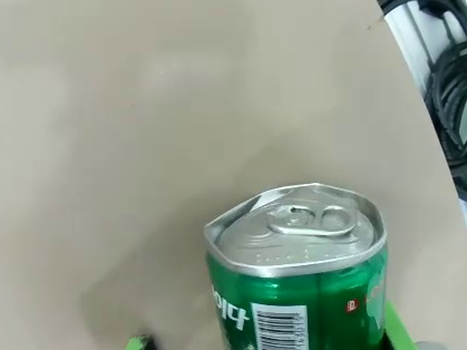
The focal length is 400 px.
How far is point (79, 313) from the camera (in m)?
0.141
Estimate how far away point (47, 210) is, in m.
0.124
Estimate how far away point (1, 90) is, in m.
0.106
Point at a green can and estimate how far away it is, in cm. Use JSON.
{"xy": [297, 256], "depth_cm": 9.4}
